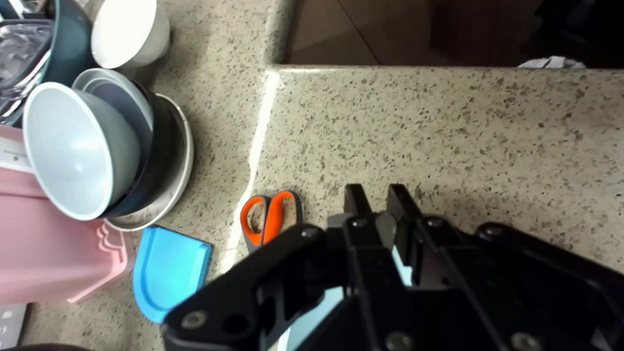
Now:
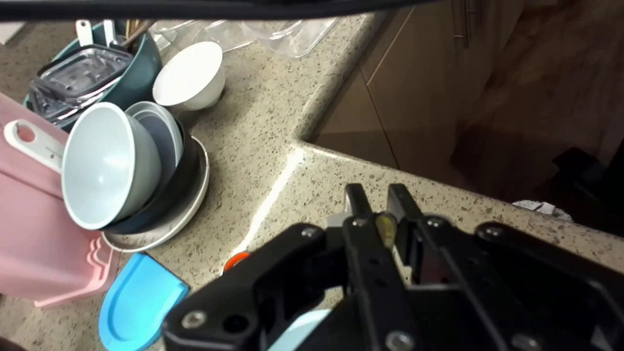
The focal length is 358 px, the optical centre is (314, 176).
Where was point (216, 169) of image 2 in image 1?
[195, 122]
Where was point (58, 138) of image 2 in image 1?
[13, 137]
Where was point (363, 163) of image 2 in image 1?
[350, 69]
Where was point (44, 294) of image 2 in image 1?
[73, 290]
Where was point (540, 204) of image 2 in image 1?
[547, 59]
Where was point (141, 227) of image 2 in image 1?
[141, 202]
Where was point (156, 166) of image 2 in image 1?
[131, 136]
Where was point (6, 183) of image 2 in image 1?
out of view
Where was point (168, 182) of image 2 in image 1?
[150, 149]
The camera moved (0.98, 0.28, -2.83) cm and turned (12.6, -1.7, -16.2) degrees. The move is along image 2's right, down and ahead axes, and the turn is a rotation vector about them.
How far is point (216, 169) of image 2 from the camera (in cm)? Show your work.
Match in image 1: (195, 122)
Lens distortion: small
With the camera's turn undone = (195, 122) rotated by (-12.6, 1.7, 16.2) degrees = (217, 172)
Disparity in y = 172 − 169 = 3 px, too small to triangulate
Depth ≈ 50.3 cm
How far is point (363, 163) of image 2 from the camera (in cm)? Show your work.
Match in image 1: (350, 69)
Lens distortion: small
With the camera's turn undone = (350, 69) rotated by (-12.6, 1.7, 16.2) degrees = (376, 165)
Disparity in x = 376 − 363 = 13 px
Pixels from centre = 376 − 314 = 62 px
Depth = (focal length × move right − pixels from centre × move ahead) / disparity = (358 × 0.98 − 62 × (-2.83)) / 13 = (350.84 − (-175.46)) / 13 = 526.3 / 13 = 40.5 cm
